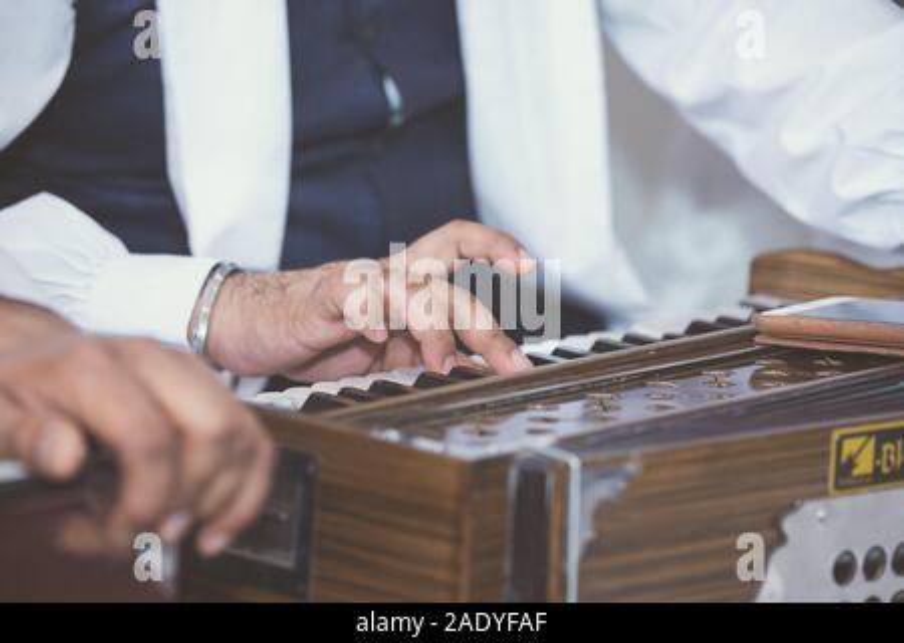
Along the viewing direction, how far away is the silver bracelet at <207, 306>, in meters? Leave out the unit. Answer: 1.58
